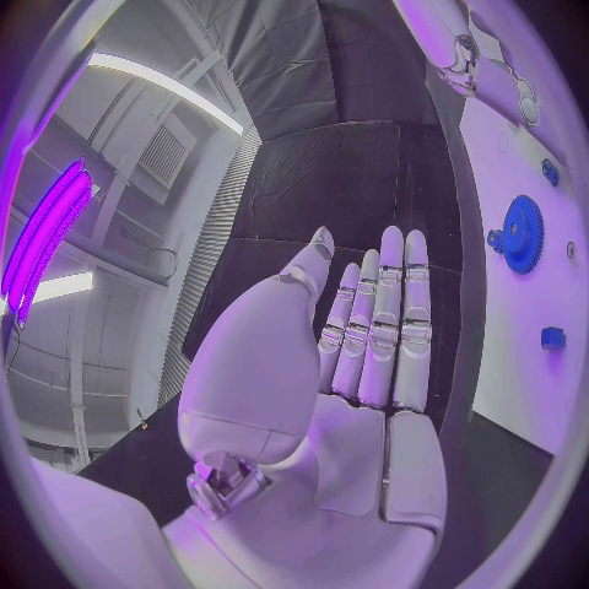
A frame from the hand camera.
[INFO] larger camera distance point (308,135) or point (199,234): Point (199,234).
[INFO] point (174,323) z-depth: 127 centimetres.
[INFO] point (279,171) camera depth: 106 centimetres.
